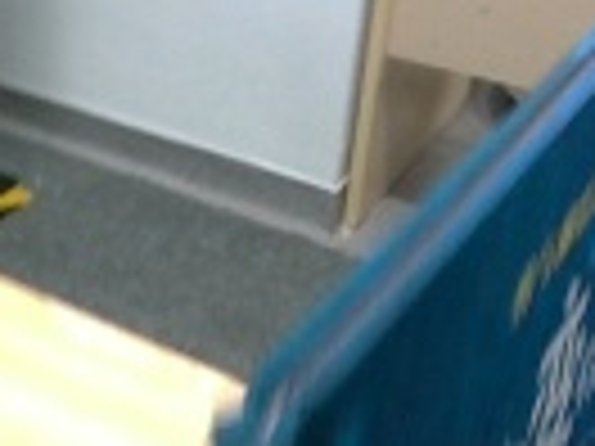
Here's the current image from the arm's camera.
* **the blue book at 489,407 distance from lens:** 14.3 cm.
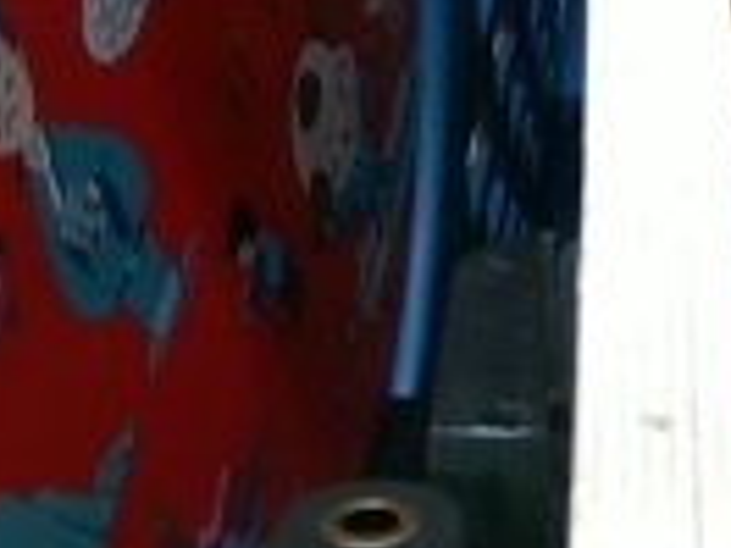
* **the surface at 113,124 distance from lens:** 12.7 cm.
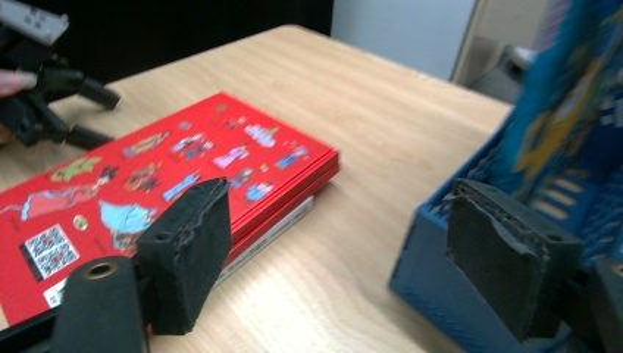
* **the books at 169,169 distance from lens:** 27.0 cm.
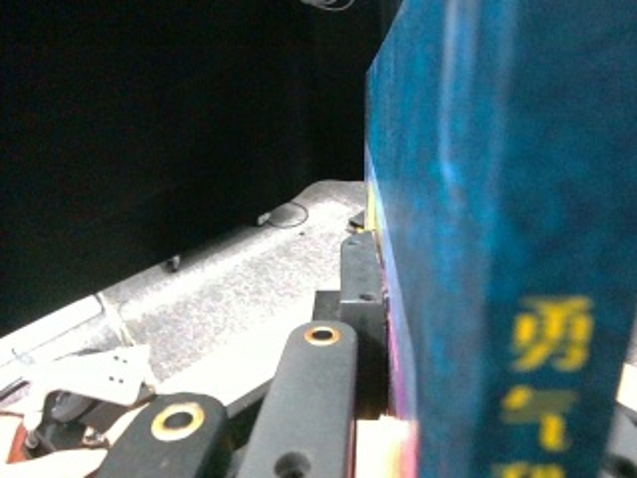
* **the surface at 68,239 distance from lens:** 128.1 cm.
